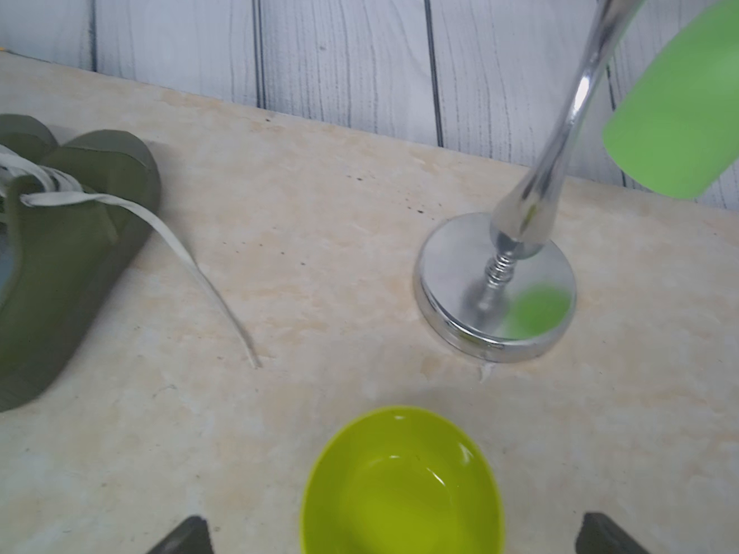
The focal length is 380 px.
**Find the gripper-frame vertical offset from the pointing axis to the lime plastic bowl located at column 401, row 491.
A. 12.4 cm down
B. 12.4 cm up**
A

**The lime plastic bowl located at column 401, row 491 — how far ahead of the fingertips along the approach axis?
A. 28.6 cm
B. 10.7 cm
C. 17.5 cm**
B

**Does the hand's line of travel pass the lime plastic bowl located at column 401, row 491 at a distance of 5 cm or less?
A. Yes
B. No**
B

